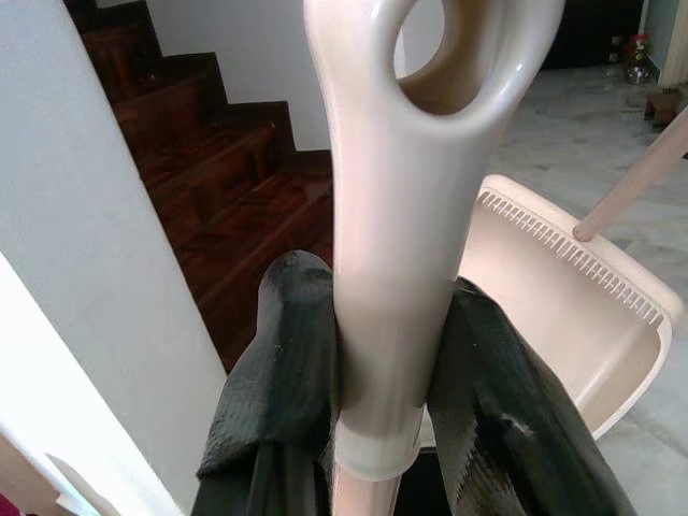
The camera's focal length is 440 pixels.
<question>Report the point-to-point distance between the cream broom handle at (398, 215) and the spot at (74, 221).</question>
<answer>Estimated: 17.0 inches.</answer>
<question>Where along the depth axis is the cream broom handle at (398, 215), counting from the camera?</question>
<answer>I'd say 2.5 inches.</answer>
<question>what depth is the spot at (6, 249) at</question>
<answer>The spot at (6, 249) sits about 14.2 inches away.</answer>
